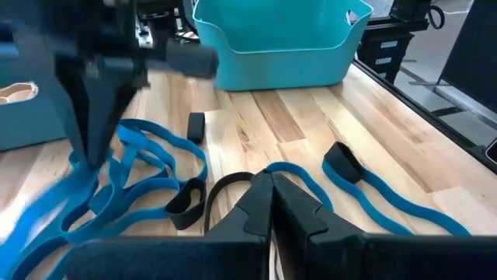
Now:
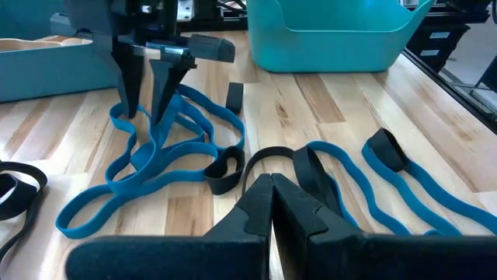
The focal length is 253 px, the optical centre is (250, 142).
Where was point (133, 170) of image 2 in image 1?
[93, 216]
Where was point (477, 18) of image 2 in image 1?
[419, 26]
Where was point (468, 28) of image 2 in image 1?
[413, 36]
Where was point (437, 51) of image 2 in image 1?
[390, 59]
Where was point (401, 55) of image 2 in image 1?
[352, 67]
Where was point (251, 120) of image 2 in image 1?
[214, 148]
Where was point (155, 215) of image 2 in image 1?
hidden
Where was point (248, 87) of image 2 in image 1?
[210, 115]
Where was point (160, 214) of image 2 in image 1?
hidden
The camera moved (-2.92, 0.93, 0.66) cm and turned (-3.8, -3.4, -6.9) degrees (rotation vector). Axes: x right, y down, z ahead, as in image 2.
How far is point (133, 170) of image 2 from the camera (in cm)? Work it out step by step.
Match in image 1: (93, 216)
Lens distortion: small
Corrected for the turn = (93, 216) rotated by (3.8, 3.4, 6.9) degrees = (109, 178)
Shift in x = 109 − 133 = -24 px
Pixels from centre = 109 − 250 = -141 px
Depth = (focal length × move right − pixels from centre × move ahead) ÷ shift = (253 × (-2.92) − (-141) × 0.66) ÷ (-24) = (-738.76 − (-93.06)) ÷ (-24) = -645.7 ÷ (-24) = 26.9 cm
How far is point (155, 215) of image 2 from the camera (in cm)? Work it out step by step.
Match in image 1: hidden, so can't triangulate
Estimated depth ≈ 23.2 cm
